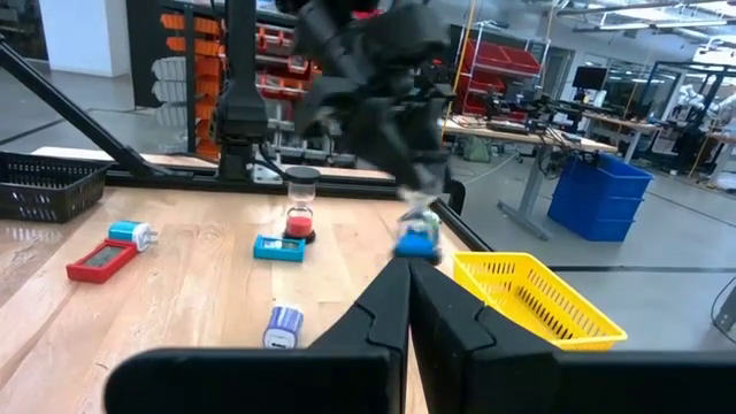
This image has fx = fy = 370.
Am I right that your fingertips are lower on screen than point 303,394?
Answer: no
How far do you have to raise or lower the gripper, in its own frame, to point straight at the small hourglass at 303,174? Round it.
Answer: 0.08 metres down
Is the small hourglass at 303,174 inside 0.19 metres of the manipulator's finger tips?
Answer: no
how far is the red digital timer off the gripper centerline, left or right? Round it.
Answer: 0.29 metres to the left
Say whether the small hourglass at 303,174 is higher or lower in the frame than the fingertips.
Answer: higher
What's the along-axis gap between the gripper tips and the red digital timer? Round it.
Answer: 0.23 metres
